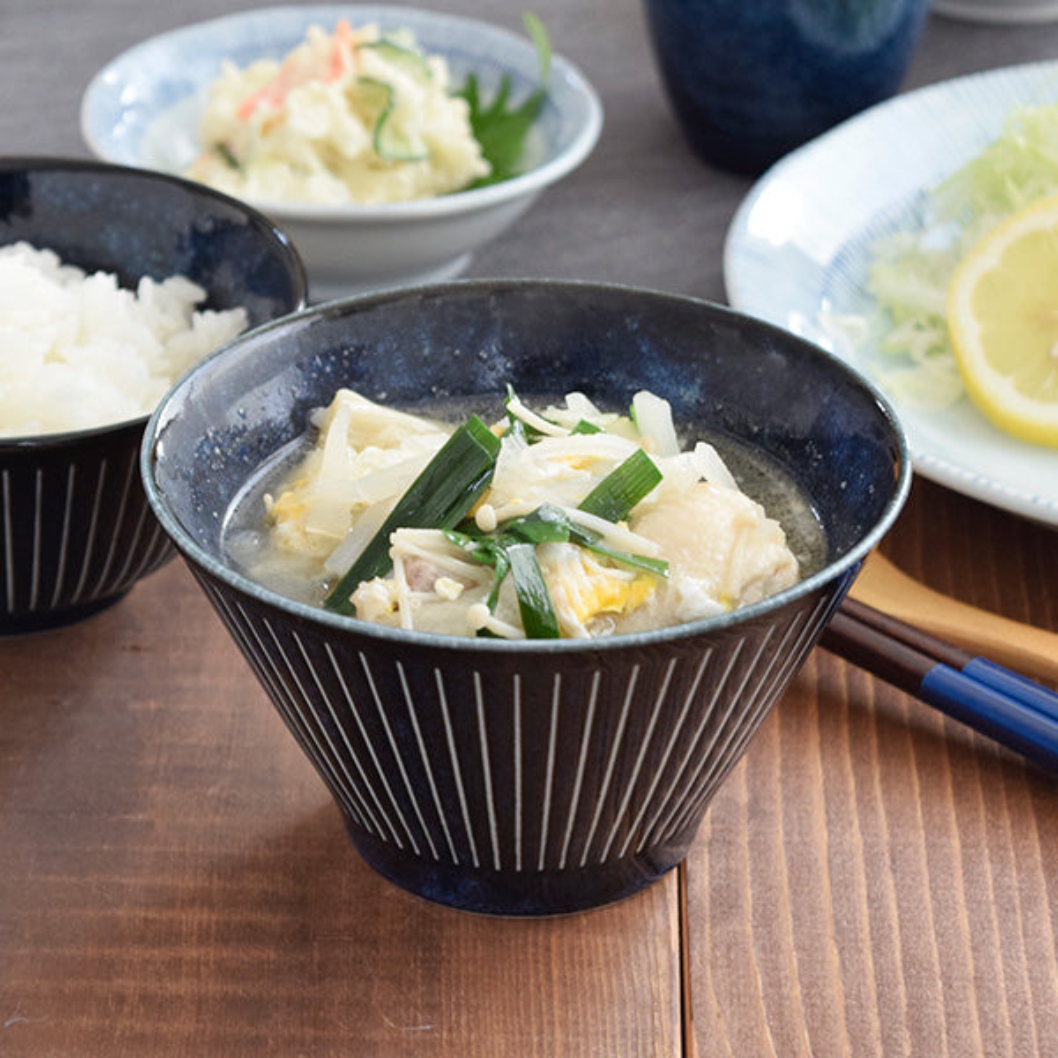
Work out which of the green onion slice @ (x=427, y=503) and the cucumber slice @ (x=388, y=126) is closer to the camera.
That's the green onion slice.

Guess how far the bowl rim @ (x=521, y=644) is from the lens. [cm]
Somewhere near 32.2 centimeters.

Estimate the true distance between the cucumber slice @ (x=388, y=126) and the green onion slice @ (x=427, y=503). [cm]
~26.0 centimeters

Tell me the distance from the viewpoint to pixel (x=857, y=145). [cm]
59.1 centimeters from the camera.

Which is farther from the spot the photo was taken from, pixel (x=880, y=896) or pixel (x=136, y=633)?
Probably pixel (x=136, y=633).

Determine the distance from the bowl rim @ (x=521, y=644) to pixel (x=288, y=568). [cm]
6.7 centimeters

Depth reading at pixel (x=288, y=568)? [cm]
Close to 37.5 centimeters.

